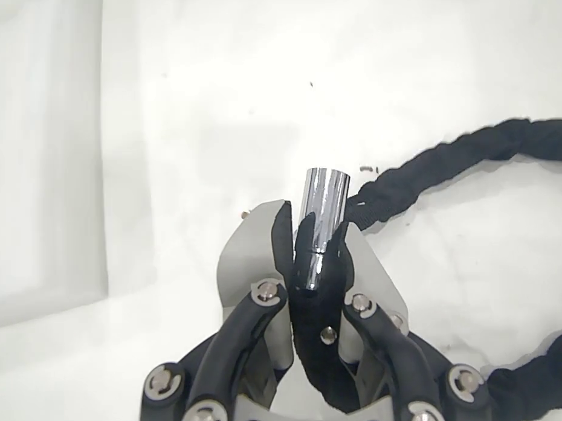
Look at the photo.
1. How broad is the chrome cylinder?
roughly 0.6 inches
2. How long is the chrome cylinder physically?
roughly 2.1 inches
